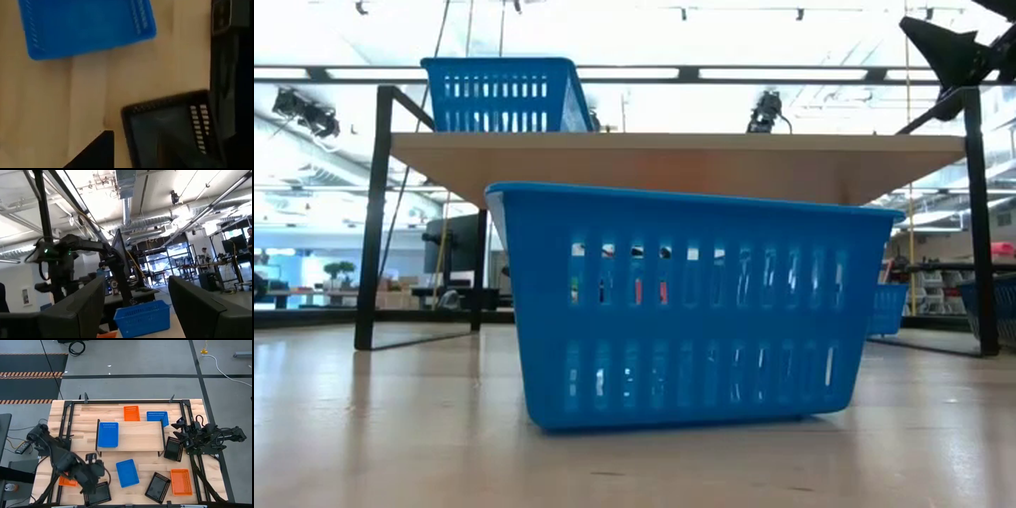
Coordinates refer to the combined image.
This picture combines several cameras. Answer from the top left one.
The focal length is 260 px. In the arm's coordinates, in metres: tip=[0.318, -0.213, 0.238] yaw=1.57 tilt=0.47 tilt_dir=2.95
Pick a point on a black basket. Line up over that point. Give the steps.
Black basket: at (146, 143)
Where the gripper would land: (106, 133)
Gap right in the image ≈ 0.057 m
Gap up in the image ≈ -0.014 m
Image right, in the arm's axes = (cos(yaw), sin(yaw)) = (cos(1.57), sin(1.57)) = (0.001, 1.000)
Image up, in the arm's axes = (-sin(yaw), cos(yaw)) = (-1.000, 0.001)
Move = gap right × image right + gap up × image up = 0.057 × (0.001, 1.000) + (-0.014) × (-1.000, 0.001) = (0.014, 0.057) m
Target = tip + move = (0.318, -0.213) + (0.014, 0.057) = (0.332, -0.156) m
Distance to move = √(0.014² + 0.057²) = 0.059 m
Lined up before the move (within 0.02 m)? 0.059 ≥ 0.02, so no
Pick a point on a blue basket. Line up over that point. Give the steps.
Blue basket: at (84, 4)
Where the gripper would land: (106, 133)
Gap right in the image ≈ -0.032 m
Gap up in the image ≈ 0.181 m
Image right, in the arm's axes = (cos(yaw), sin(yaw)) = (cos(1.57), sin(1.57)) = (0.001, 1.000)
Image up, in the arm's axes = (-sin(yaw), cos(yaw)) = (-1.000, 0.001)
Move = gap right × image right + gap up × image up = -0.032 × (0.001, 1.000) + 0.181 × (-1.000, 0.001) = (-0.181, -0.032) m
Target = tip + move = (0.318, -0.213) + (-0.181, -0.032) = (0.137, -0.245) m
Distance to move = √((-0.181)² + (-0.032)²) = 0.184 m
Lined up before the move (within 0.02 m)? 0.184 ≥ 0.02, so no
